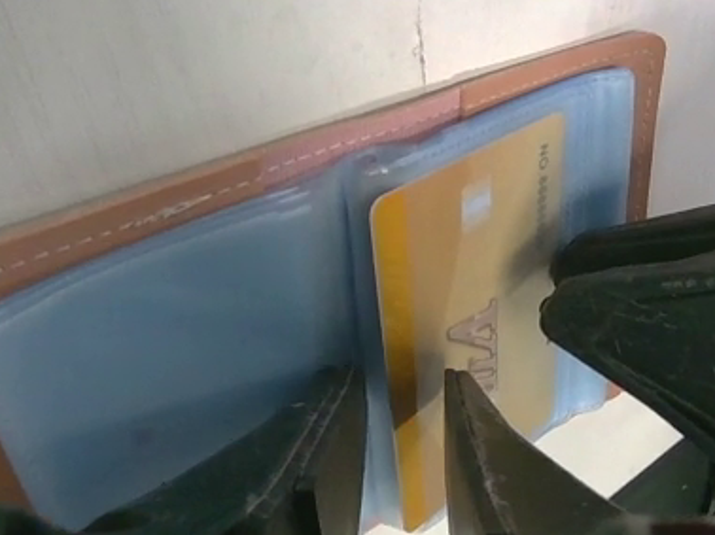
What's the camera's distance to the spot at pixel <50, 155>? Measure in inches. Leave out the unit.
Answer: 4.0
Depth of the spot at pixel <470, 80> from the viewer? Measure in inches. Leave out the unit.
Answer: 5.4
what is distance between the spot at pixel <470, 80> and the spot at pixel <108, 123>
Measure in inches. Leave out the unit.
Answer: 2.6
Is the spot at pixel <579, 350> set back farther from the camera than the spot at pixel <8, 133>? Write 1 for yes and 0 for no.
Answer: 1
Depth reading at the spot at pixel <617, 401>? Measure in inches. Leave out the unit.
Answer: 9.3
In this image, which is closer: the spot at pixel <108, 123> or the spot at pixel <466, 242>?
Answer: spot at pixel <108, 123>
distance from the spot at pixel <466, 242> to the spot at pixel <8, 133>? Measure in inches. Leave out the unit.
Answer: 3.1
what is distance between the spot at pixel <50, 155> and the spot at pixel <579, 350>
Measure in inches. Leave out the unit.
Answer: 3.9
